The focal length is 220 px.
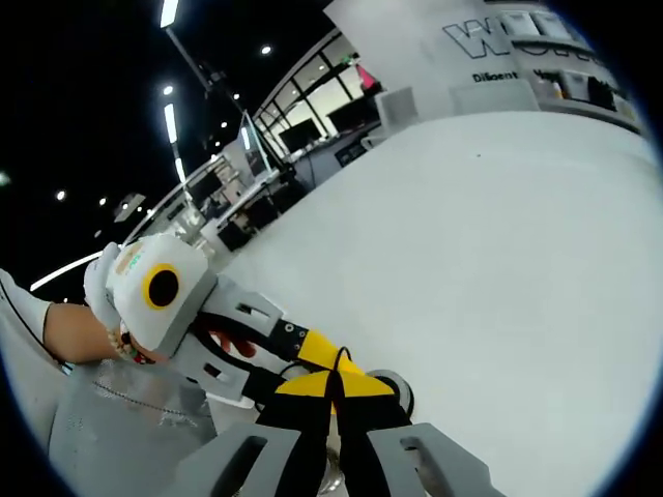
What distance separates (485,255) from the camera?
171 millimetres

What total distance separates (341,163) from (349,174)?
61.48 inches

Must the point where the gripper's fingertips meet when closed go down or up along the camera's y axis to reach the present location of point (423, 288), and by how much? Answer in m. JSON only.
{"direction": "up", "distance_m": 0.040}

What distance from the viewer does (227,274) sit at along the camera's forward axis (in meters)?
0.501

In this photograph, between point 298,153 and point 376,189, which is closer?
point 376,189

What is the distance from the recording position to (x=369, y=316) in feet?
0.637

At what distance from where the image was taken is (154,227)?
3994mm

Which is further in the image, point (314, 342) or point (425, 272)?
point (425, 272)

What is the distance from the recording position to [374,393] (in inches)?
2.99

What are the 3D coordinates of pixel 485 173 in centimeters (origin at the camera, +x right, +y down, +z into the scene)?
(24.3, -14.6, 26.9)

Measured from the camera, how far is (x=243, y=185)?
4.172m

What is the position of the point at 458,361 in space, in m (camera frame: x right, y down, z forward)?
(0.084, 0.067, 0.121)

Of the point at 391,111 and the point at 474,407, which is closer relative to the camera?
the point at 474,407

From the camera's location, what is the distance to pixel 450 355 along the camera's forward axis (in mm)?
128

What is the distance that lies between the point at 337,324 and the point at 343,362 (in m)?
0.079

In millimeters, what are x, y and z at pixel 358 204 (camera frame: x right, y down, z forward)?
(47, -112, 402)

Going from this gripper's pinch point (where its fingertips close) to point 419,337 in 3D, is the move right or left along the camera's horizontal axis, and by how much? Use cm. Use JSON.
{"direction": "right", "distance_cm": 6.1}

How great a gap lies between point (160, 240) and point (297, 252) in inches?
11.14

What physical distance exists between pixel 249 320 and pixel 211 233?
3971mm

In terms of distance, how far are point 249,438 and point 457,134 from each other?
2.398 feet

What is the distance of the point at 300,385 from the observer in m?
0.082

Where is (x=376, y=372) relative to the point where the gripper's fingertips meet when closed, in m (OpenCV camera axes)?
(0.023, 0.008, 0.002)

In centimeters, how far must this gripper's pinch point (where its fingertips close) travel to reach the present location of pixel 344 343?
6.0

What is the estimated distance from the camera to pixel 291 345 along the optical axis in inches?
5.08

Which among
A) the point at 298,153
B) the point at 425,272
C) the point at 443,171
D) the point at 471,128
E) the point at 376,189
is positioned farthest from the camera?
the point at 298,153

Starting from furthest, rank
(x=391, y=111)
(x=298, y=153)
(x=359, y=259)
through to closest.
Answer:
(x=298, y=153) → (x=391, y=111) → (x=359, y=259)

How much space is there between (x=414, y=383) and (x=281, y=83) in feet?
15.415
